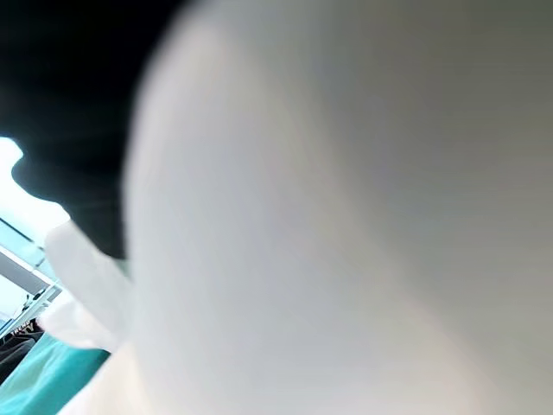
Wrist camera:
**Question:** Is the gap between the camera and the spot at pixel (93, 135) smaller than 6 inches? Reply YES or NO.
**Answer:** YES.

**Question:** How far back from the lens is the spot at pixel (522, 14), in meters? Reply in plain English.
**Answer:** The range from the camera to the spot at pixel (522, 14) is 0.079 meters.

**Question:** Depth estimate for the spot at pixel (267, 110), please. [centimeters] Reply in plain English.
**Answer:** The spot at pixel (267, 110) lies at roughly 9.9 centimeters from the camera.

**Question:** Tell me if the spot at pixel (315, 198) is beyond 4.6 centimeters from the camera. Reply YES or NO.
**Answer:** YES.

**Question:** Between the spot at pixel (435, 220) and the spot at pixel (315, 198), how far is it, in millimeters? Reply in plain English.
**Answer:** The distance of the spot at pixel (315, 198) from the spot at pixel (435, 220) is about 40 millimeters.

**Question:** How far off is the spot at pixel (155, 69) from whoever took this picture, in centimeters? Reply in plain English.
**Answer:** The distance between the lens and the spot at pixel (155, 69) is 9.8 centimeters.

